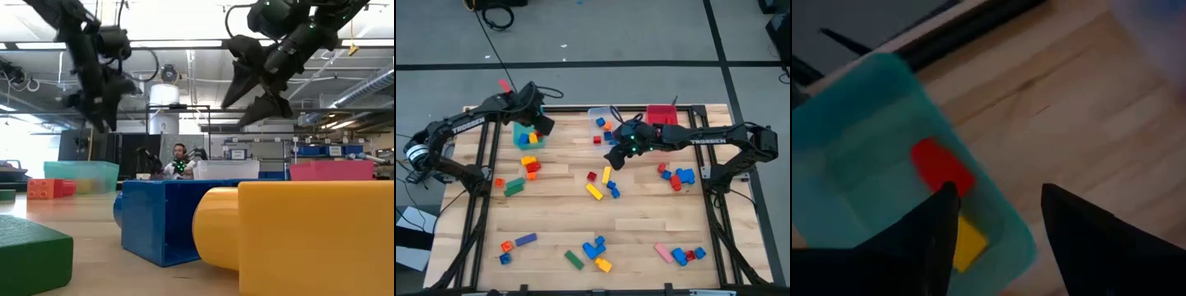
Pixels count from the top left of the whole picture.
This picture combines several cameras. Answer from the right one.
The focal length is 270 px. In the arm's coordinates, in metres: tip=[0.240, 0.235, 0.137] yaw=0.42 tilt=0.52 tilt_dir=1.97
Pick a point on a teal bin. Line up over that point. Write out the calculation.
Teal bin: at (821, 165)
Where the gripper would land: (989, 196)
Gap right in the image ≈ -0.155 m
Gap up in the image ≈ 0.029 m
Image right, in the arm's axes = (cos(yaw), sin(yaw)) = (cos(0.42), sin(0.42)) = (0.913, 0.408)
Image up, in the arm's axes = (-sin(yaw), cos(yaw)) = (-0.408, 0.913)
Move = gap right · image right + gap up · image up = -0.155 · (0.913, 0.408) + 0.029 · (-0.408, 0.913) = (-0.153, -0.037) m
Goal = tip + move = (0.240, 0.235) + (-0.153, -0.037) = (0.087, 0.198) m
Distance to move = √((-0.153)² + (-0.037)²) = 0.157 m
Lined up to begin with (within 0.02 m)? 0.157 ≥ 0.02, so no
